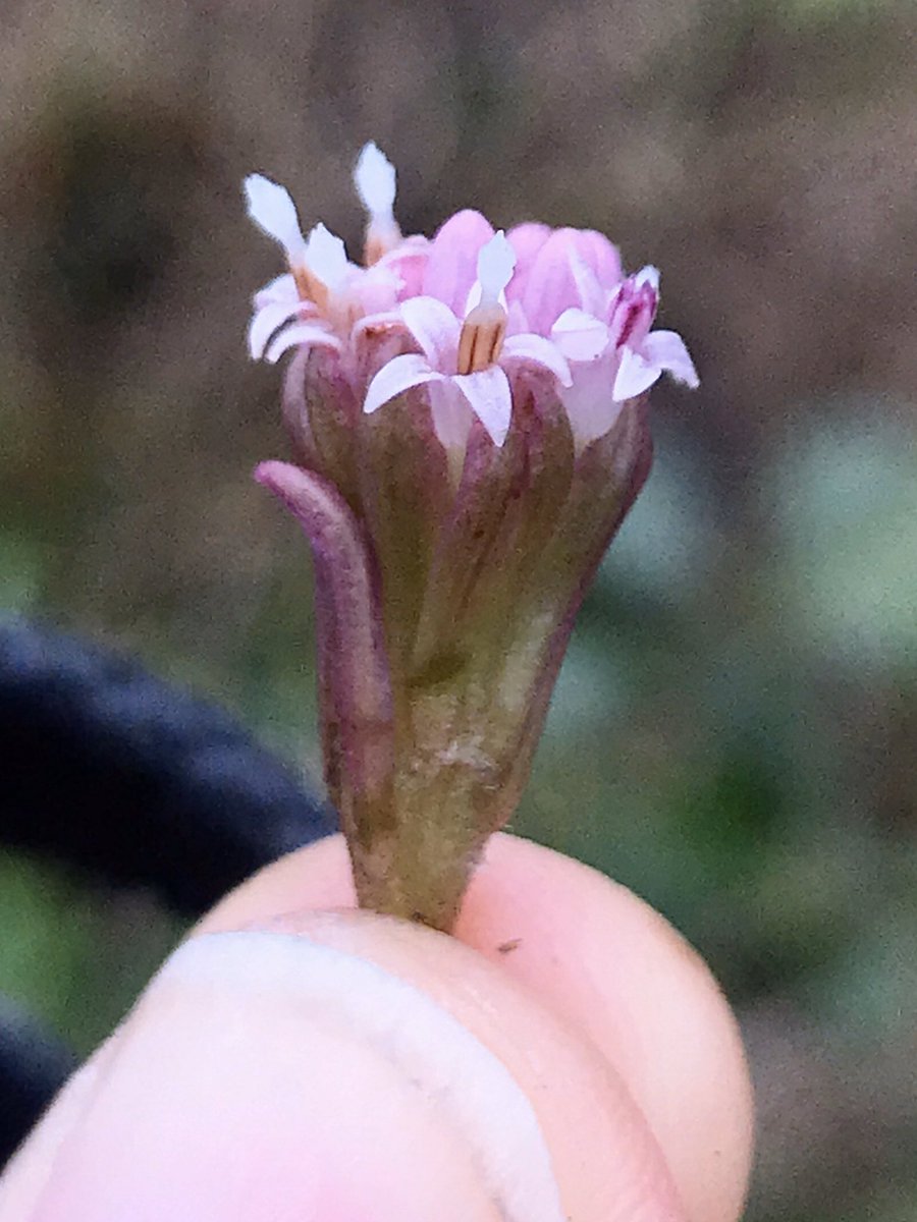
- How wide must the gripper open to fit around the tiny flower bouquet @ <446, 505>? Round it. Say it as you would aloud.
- One centimetre
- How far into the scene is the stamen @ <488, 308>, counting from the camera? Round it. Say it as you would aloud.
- Six centimetres
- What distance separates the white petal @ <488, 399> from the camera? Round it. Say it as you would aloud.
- Six centimetres
